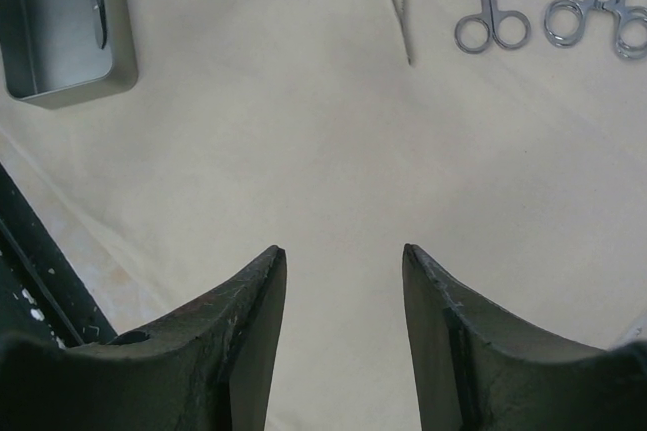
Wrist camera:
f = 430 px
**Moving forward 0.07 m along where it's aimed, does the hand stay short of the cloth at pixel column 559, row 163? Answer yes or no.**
Yes.

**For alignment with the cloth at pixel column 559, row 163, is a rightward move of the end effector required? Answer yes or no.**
Yes.

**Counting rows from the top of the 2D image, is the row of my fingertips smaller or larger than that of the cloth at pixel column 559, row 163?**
Larger.

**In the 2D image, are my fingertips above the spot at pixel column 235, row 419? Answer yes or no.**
Yes.

